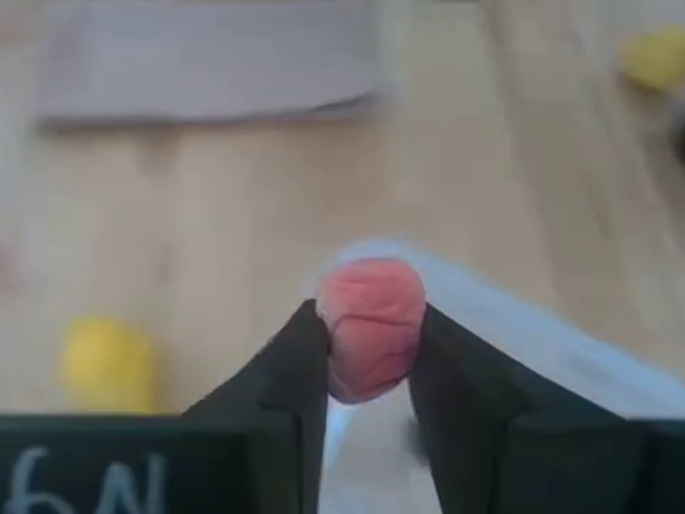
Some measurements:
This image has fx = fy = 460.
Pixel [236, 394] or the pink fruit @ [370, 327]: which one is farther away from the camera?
The pink fruit @ [370, 327].
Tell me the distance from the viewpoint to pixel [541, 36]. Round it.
14 in.
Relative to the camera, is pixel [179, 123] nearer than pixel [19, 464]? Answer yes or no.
No.
